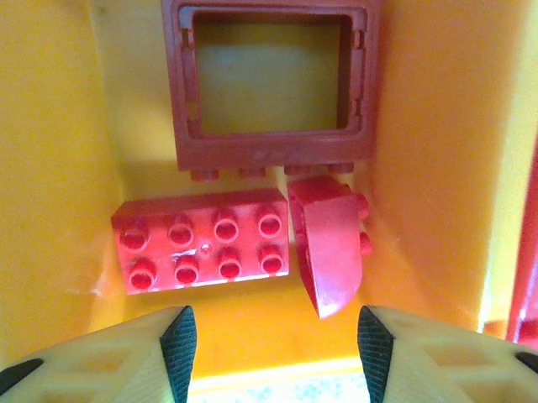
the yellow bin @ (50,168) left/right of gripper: left
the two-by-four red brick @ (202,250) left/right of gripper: left
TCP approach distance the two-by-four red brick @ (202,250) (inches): 1.3
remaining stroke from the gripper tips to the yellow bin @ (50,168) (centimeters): 1.2
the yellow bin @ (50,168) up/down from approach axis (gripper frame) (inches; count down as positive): -1.7
